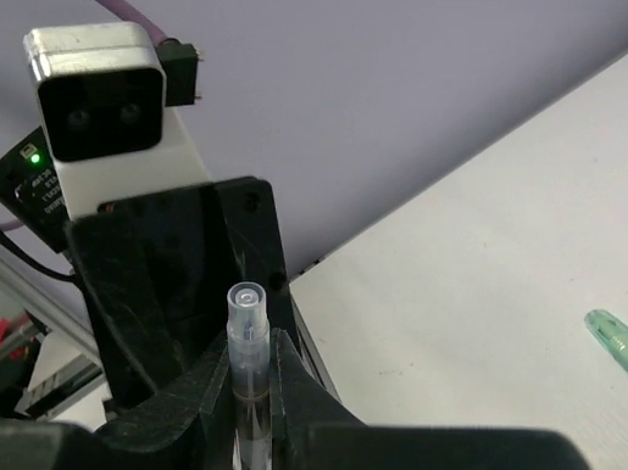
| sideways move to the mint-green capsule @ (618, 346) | Right: 29.9 centimeters. |
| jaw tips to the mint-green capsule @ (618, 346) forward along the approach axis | 13.7 centimeters. |
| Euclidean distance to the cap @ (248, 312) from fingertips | 3.9 centimeters. |
